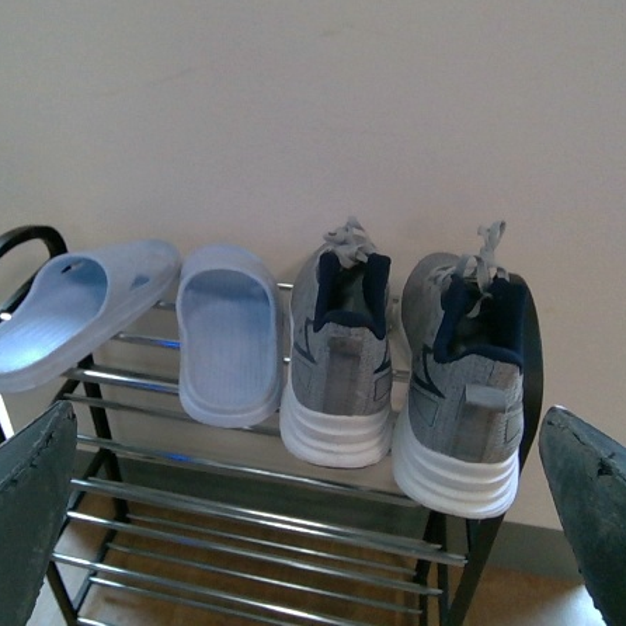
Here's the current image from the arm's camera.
| Euclidean distance to the white slipper at (63, 317) from fingertips | 41 centimeters |
| Euclidean distance to the placed shoe at (336, 400) from fingertips | 29 centimeters |
